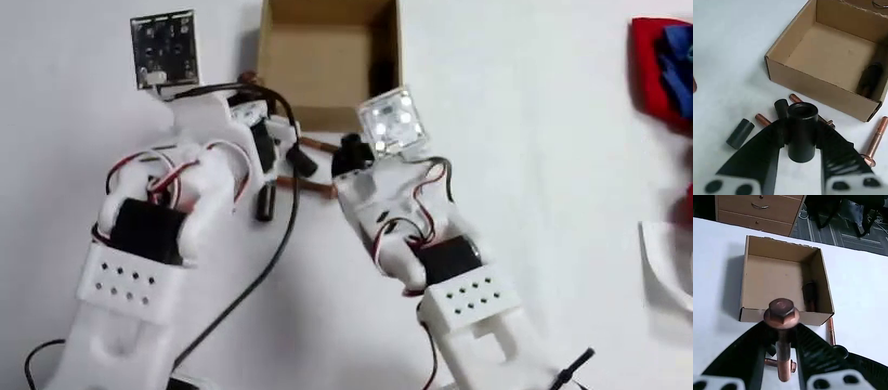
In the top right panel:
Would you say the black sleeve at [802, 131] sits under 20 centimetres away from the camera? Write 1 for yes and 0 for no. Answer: 1
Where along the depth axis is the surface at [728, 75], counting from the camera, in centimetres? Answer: 29.0 centimetres
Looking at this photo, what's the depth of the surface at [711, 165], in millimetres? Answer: 225 millimetres
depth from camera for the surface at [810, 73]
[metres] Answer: 0.284 metres
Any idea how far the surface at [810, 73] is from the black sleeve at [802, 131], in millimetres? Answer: 175 millimetres
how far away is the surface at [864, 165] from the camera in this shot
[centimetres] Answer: 8.6 centimetres
